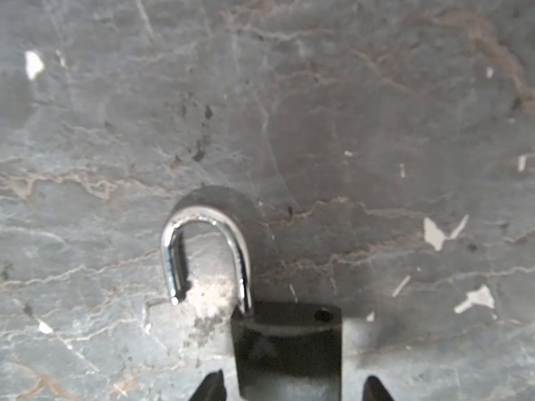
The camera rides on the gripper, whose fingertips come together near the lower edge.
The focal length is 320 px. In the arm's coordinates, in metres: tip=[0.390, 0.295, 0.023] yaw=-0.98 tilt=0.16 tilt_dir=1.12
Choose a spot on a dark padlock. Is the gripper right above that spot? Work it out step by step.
Dark padlock: at (288, 337)
Spot straight below the gripper: (289, 390)
Error right in the picture ~ 0.000 m
Error up in the picture ~ 0.020 m
Picture right, in the arm's axes = (cos(yaw), sin(yaw)) = (cos(-0.98), sin(-0.98)) = (0.557, -0.830)
Picture up, in the arm's axes = (-sin(yaw), cos(yaw)) = (0.830, 0.557)
Move = error right * picture right + error up * picture up = 0.000 * (0.557, -0.830) + 0.020 * (0.830, 0.557) = (0.017, 0.011) m
New position = tip + move = (0.390, 0.295) + (0.017, 0.011) = (0.407, 0.306) m
Length of the move = sqrt(0.017**2 + 0.011**2) = 0.02025 m
Lined up (within 0.02 m)? 0.02025 >= 0.02, so no
